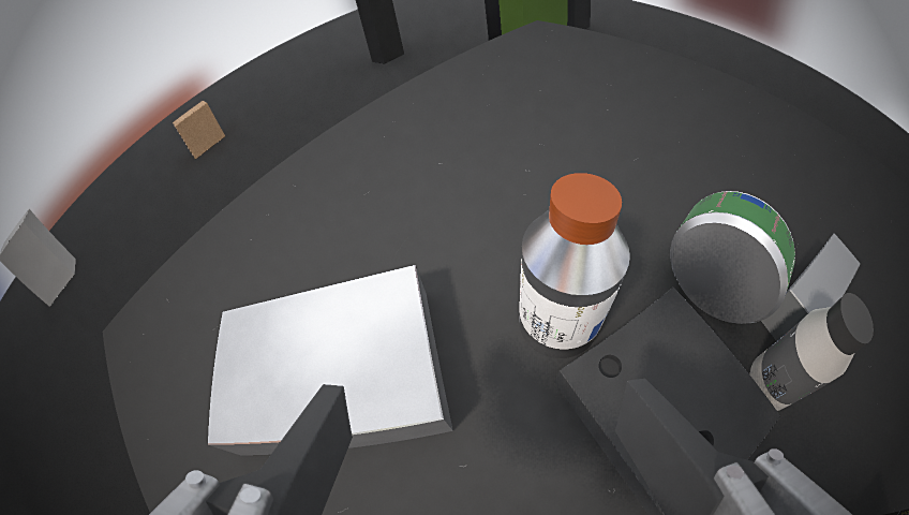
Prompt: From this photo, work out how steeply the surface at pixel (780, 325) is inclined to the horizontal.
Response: about 90 deg

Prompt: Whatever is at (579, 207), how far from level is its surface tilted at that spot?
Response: about 0 deg

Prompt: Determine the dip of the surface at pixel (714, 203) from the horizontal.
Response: about 44 deg

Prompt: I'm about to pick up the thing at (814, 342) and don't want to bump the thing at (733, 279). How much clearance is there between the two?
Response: about 0.016 m

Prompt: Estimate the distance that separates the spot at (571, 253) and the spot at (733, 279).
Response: about 0.123 m

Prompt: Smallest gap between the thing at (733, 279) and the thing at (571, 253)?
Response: about 0.054 m

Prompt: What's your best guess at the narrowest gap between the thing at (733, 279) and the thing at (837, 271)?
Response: about 0.006 m

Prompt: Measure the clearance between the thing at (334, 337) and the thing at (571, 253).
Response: about 0.054 m

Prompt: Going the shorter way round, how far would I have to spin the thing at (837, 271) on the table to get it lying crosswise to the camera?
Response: about 23 deg

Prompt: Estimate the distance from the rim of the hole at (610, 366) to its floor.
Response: about 0.006 m

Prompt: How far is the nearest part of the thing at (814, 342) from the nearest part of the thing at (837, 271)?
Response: about 0.005 m

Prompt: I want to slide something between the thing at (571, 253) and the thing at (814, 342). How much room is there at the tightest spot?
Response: about 0.117 m

